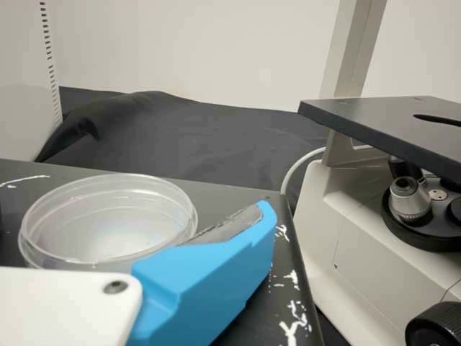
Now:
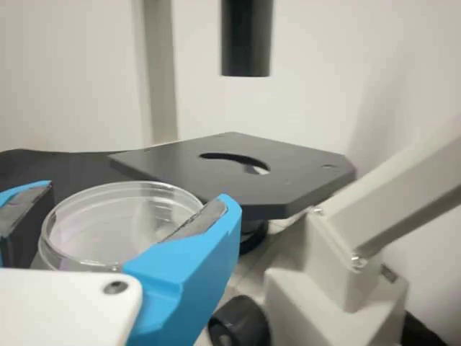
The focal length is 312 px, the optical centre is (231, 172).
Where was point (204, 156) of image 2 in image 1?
[415, 117]
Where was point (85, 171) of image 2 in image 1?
[215, 121]
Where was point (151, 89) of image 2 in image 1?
[353, 28]
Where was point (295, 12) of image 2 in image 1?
out of view
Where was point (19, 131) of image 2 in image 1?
[162, 75]
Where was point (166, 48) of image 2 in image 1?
out of view
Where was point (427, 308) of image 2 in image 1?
out of view
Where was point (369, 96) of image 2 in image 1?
out of view
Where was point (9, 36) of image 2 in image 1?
out of view
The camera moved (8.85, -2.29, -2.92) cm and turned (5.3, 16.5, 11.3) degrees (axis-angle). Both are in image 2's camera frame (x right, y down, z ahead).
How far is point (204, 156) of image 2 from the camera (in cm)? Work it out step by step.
Match in image 1: (415, 117)
Lens distortion: small
Corrected for the turn = (415, 117) rotated by (-5.3, -16.5, -11.3) degrees = (298, 128)
Shift in x = 298 − 204 = 94 px
Pixels from centre = 298 − 231 = 67 px
Depth = (focal length × move right − pixels from centre × move ahead) ÷ shift = (312 × 8.85 − 67 × (-2.92)) ÷ 94 = (2761.2 − (-195.64)) ÷ 94 = 2956.84 ÷ 94 = 31.5 cm
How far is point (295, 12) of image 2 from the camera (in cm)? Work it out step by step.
Match in image 1: out of view, so can't triangulate
Depth ≈ 44.4 cm
